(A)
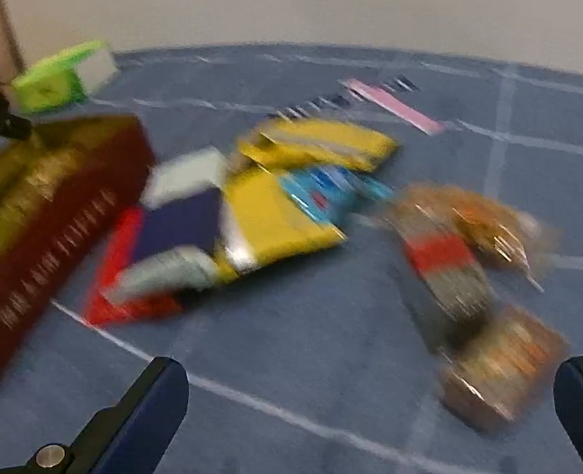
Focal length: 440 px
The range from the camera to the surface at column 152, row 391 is 0.090 metres.
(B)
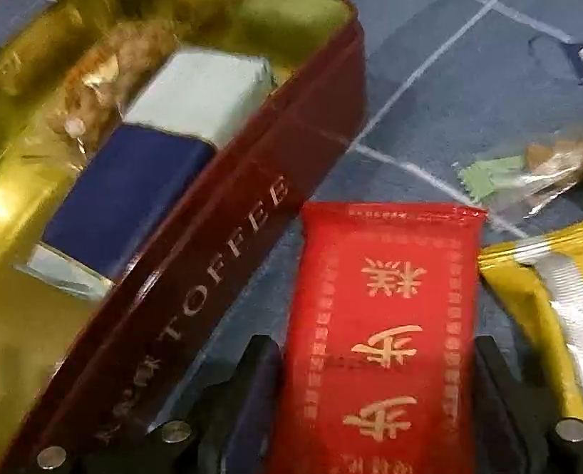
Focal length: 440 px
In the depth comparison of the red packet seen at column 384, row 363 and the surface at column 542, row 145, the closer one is the red packet seen at column 384, row 363.
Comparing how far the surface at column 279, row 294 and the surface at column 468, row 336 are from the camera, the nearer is the surface at column 468, row 336.
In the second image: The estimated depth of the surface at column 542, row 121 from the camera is 0.156 metres.
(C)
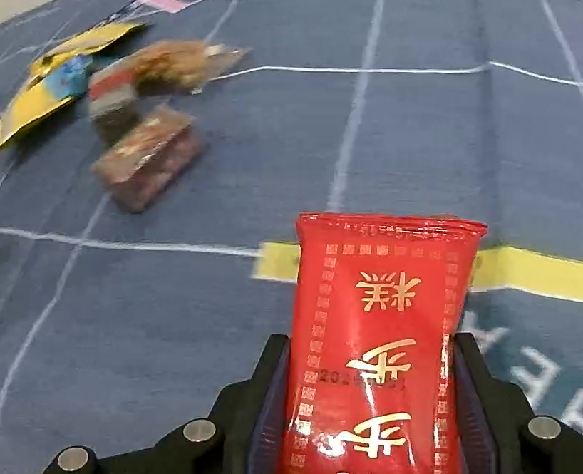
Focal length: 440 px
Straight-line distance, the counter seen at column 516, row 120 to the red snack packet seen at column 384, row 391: 0.153 metres.
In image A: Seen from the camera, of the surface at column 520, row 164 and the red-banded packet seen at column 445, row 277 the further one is the surface at column 520, row 164.
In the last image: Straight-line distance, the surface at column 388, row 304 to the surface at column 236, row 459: 0.061 metres.
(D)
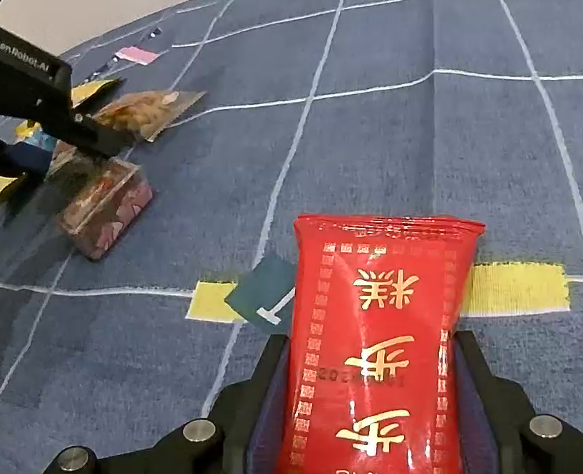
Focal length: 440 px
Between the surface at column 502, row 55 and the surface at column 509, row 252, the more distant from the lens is the surface at column 502, row 55.
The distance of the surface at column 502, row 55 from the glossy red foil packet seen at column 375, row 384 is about 0.198 metres.
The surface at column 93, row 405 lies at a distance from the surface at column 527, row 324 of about 0.163 metres.
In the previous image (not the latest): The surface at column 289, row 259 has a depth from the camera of 0.171 metres.
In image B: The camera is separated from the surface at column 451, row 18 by 0.196 metres.
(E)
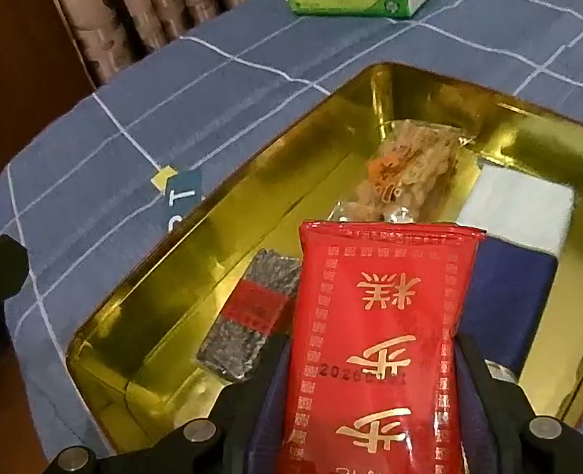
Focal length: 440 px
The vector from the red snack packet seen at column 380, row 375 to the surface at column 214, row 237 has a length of 0.129 metres.
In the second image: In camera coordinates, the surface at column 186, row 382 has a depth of 0.132 metres.
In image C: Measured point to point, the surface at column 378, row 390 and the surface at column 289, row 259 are 0.077 metres apart.
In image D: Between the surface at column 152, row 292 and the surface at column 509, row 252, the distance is 0.144 metres.
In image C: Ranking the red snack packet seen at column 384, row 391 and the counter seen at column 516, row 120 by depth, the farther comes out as the counter.
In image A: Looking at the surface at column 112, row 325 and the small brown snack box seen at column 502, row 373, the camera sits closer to the small brown snack box seen at column 502, row 373.
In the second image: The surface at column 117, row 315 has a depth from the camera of 0.096 metres.
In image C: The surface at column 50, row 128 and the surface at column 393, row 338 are 0.296 metres apart.
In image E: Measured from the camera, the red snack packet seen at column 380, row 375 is 0.106 metres away.
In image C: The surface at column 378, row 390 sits 0.103 metres from the camera.
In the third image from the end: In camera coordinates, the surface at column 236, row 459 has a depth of 0.074 metres.
